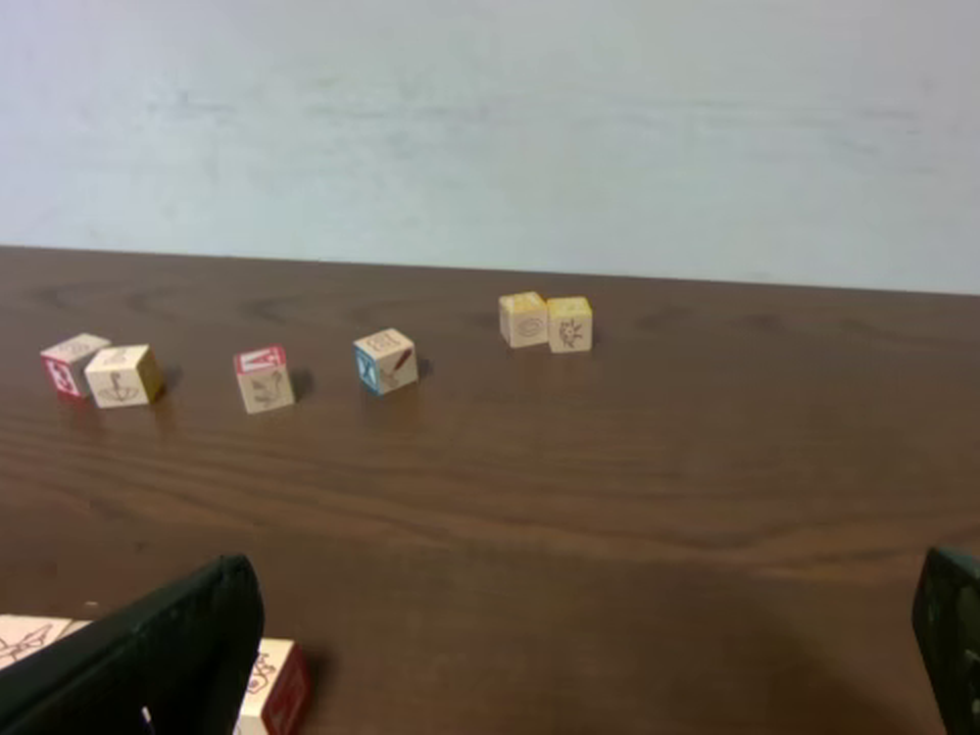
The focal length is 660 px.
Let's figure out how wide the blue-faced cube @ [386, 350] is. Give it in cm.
3.6 cm or so.

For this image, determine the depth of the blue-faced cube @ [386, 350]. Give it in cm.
Roughly 42.5 cm.

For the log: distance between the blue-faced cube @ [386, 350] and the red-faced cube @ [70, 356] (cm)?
Straight line: 20.2 cm.

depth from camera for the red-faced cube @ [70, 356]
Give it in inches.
16.5 in.

